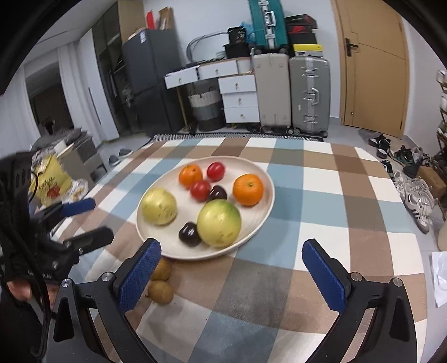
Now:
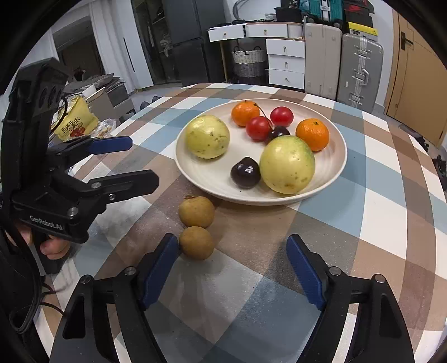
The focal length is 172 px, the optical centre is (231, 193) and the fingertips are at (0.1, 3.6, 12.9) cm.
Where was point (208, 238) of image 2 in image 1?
[168, 288]
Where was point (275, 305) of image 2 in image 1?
[225, 331]
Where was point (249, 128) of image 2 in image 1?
[192, 192]
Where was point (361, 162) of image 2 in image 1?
[296, 198]
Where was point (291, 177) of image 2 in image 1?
[218, 235]
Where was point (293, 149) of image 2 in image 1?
[216, 213]
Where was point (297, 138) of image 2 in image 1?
[222, 201]
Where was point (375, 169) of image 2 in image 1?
[313, 200]
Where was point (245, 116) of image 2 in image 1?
[189, 179]
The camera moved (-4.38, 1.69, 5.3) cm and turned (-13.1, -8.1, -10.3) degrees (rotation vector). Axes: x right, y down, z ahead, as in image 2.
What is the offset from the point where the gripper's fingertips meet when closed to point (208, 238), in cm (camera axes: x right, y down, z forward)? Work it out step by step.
In image 1: (168, 288)
Lens distortion: too large to triangulate
Depth ≈ 13.7 cm
Right of the camera = (x - centre x) × depth / focal length = (208 - 231) × 13.7 / 172 = -1.8 cm
Down from the camera = (y - centre y) × depth / focal length = (238 - 193) × 13.7 / 172 = 3.6 cm
Offset = (right, down, depth) - fingertips = (-1.8, 3.6, 13.7) - (0.1, 3.6, 12.9) = (-1.9, 0.0, 0.8) cm
Would closing now pinch that exact spot? maybe
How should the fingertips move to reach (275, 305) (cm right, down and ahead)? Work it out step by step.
In image 1: (225, 331)
Lens distortion: too large to triangulate
Depth ≈ 11.5 cm
Right of the camera ≈ 3.6 cm
Down from the camera ≈ 9.2 cm
Offset = (right, down, depth) - fingertips = (3.6, 9.2, 11.5) - (0.1, 3.6, 12.9) = (3.5, 5.6, -1.4) cm
Would closing now pinch that exact spot? no
